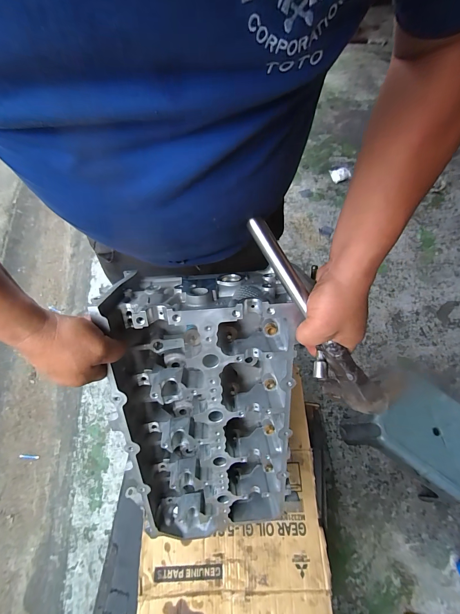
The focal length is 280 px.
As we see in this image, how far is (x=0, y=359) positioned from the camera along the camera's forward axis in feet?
3.89

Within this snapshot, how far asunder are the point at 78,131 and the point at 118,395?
0.990 feet

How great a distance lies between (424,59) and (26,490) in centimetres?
145.8

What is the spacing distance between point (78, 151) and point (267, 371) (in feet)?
1.17

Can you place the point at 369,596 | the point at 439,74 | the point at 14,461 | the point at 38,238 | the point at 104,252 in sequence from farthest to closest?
the point at 38,238, the point at 14,461, the point at 369,596, the point at 104,252, the point at 439,74

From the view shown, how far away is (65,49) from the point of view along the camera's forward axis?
0.436ft

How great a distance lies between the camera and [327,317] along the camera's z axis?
28.2cm

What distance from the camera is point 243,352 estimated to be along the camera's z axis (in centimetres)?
36.0

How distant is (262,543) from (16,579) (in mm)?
899

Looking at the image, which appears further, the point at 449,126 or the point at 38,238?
the point at 38,238

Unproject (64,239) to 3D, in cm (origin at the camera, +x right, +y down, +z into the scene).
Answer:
(-89.4, -36.4, 150.2)

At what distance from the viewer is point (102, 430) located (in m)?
1.04

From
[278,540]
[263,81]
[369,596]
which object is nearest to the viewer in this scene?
[263,81]

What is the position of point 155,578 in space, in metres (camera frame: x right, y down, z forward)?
(-0.148, 0.535, 0.547)

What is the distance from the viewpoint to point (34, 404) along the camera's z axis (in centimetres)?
112.9

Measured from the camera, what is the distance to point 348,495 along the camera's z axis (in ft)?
3.09

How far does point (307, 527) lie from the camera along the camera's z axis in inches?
22.85

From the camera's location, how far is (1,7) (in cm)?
11.5

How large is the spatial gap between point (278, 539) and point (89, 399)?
33.00 inches

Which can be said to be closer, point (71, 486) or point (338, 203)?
point (71, 486)

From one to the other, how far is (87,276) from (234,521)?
121.3 cm

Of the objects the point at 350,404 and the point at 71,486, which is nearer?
the point at 350,404

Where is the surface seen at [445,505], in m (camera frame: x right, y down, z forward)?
(0.721, 0.666, 0.930)
